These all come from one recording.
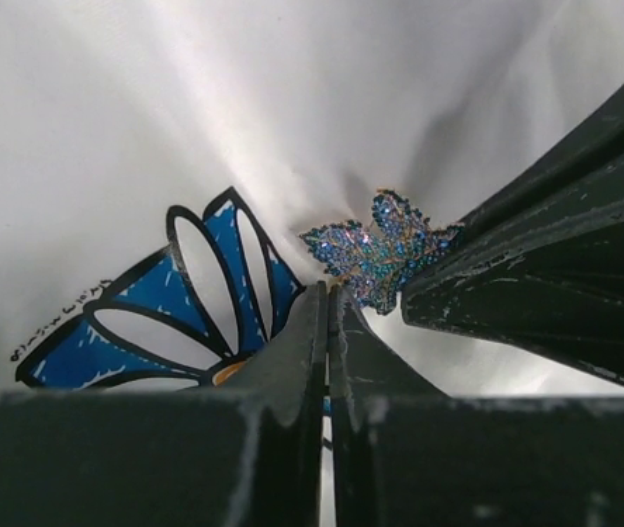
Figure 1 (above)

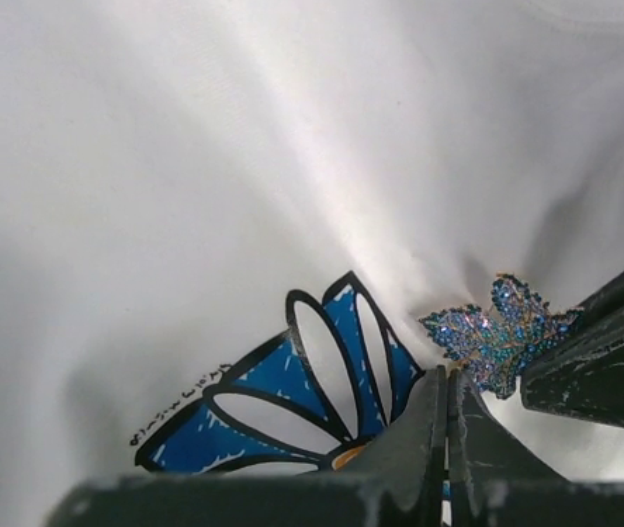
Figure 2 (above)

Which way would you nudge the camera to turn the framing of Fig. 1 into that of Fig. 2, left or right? left
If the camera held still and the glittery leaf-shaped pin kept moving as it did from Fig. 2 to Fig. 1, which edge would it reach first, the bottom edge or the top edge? the top edge
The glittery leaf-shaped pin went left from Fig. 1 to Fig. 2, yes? no
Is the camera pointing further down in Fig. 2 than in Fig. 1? no
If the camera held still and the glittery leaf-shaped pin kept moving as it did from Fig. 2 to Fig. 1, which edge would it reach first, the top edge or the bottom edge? the top edge
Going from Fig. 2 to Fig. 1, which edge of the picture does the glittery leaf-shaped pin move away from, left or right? right
